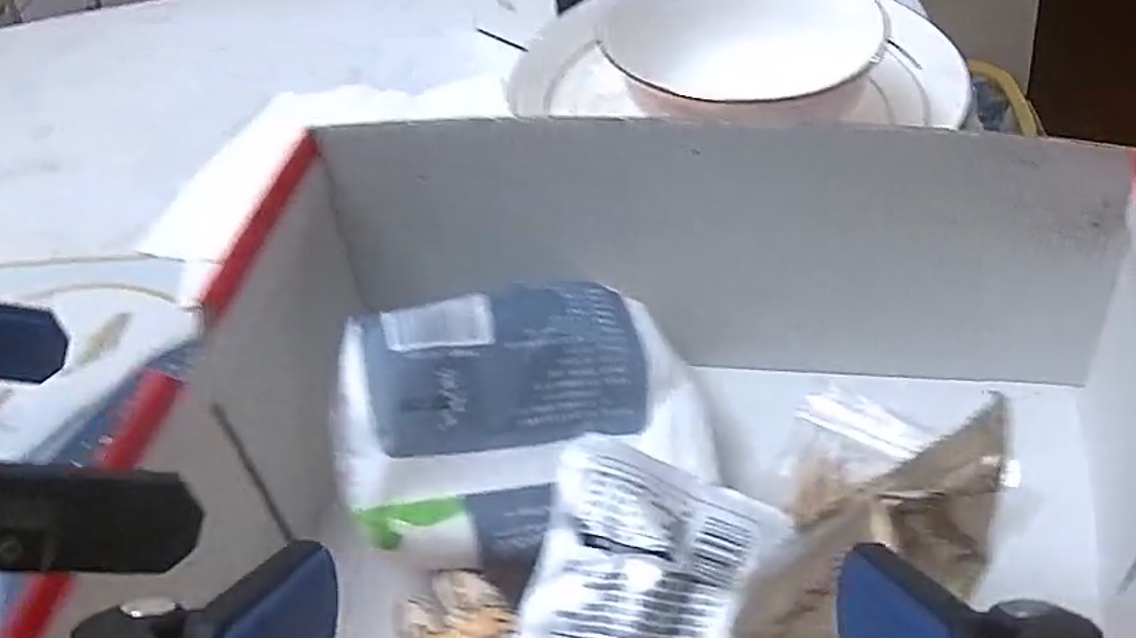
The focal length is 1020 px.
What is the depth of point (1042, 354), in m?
0.336
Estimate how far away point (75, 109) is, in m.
0.603
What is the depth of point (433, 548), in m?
0.284
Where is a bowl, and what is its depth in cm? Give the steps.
Location: (767, 41)
Edges: (599, 31), (885, 44)
Size in the image = sqrt((885 - 599)^2 + (44 - 31)^2) = 286 px
Real size ≈ 11.4 cm
Distance = focal length * real size / size in the image = 1020 * 11.4 / 286 = 40.7 cm
